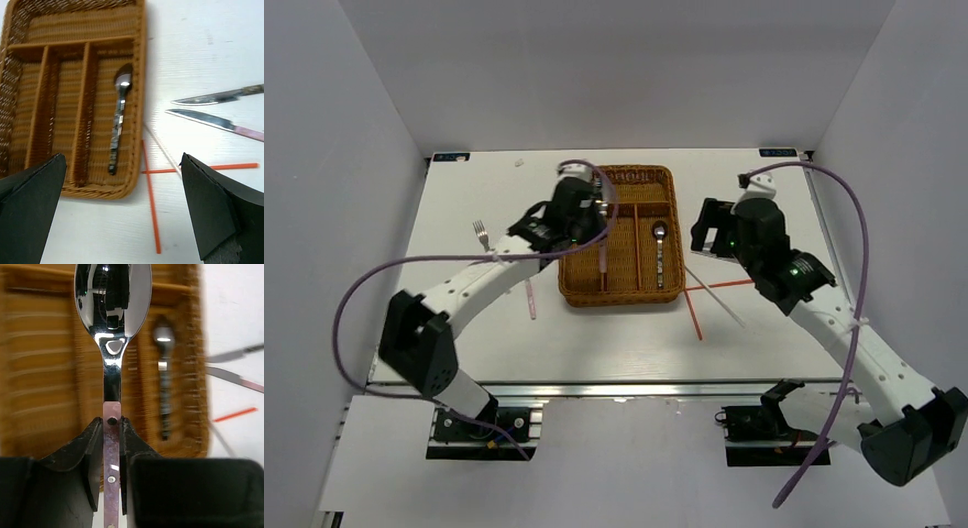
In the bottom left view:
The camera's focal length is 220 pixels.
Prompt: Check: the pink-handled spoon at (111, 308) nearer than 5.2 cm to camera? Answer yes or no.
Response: no

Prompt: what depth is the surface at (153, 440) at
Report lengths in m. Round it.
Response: 0.35 m

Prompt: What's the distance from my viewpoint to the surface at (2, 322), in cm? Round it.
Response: 25 cm

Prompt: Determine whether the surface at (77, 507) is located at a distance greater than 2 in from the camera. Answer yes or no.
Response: yes

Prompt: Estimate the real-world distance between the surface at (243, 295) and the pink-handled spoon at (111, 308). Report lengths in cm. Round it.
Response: 44 cm

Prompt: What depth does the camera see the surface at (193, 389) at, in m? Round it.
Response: 0.35 m

